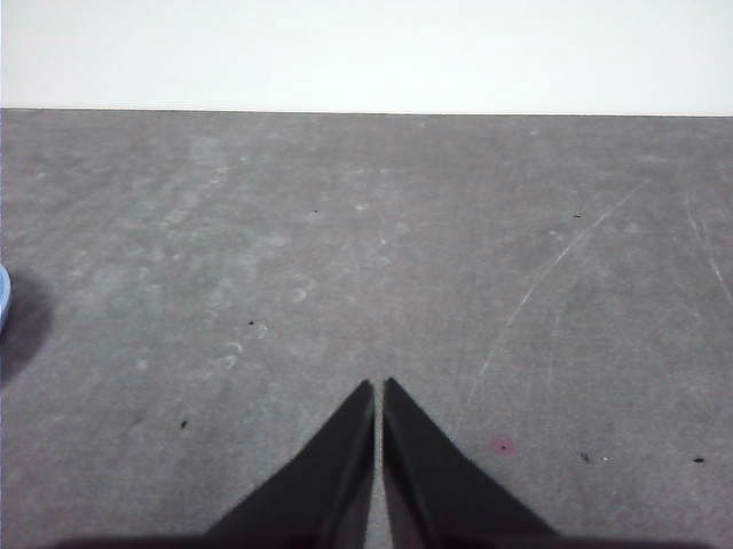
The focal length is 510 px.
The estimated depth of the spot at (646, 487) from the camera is 23.0 cm.
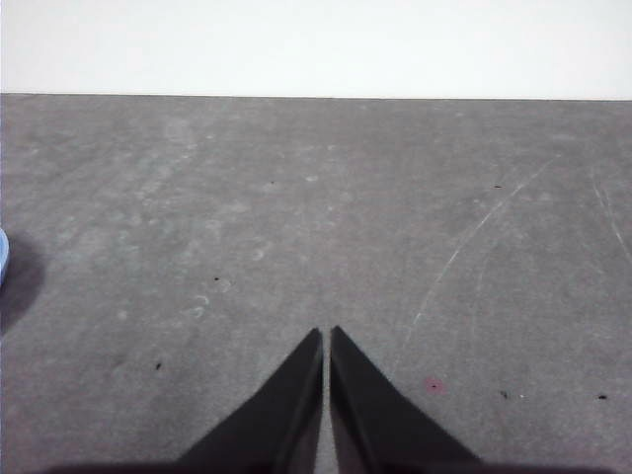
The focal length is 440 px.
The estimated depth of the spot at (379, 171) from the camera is 47.5 cm.
